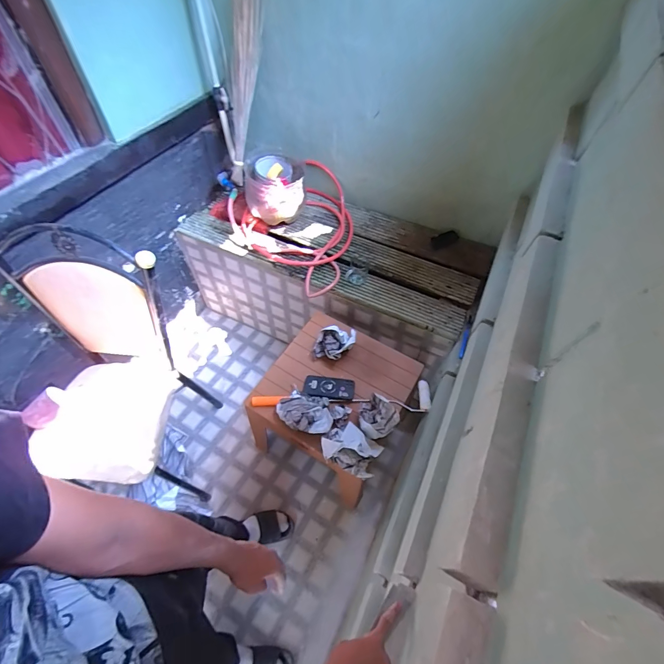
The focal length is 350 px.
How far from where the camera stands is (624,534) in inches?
6.93

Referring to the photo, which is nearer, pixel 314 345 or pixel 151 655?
pixel 151 655

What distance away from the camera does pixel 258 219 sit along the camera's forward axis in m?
1.498

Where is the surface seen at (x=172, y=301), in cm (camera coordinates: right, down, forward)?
(-73.7, -13.8, 163.4)

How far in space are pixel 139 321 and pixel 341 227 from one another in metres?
0.897

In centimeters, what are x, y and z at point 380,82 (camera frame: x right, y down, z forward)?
(16.7, -84.9, 121.5)

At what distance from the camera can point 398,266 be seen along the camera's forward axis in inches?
56.28

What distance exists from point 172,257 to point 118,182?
1.351 feet

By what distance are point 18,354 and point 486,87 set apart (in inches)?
65.48

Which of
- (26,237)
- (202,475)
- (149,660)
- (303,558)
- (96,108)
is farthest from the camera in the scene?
(202,475)

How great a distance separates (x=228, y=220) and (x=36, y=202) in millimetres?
698

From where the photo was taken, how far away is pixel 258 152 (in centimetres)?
147.0

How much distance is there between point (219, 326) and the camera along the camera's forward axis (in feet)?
6.178

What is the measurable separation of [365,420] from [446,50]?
3.762 ft

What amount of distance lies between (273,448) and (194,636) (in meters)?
1.060

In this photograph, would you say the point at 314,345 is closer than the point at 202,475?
Yes

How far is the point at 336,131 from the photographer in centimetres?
140.1

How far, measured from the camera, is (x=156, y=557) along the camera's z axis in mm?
427

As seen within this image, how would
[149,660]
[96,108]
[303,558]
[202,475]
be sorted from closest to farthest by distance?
[149,660], [96,108], [303,558], [202,475]

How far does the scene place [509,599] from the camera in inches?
12.98

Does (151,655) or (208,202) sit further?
(208,202)

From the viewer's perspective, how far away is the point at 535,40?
2.989 feet

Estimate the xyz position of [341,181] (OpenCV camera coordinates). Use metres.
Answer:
(0.041, -0.656, 1.555)
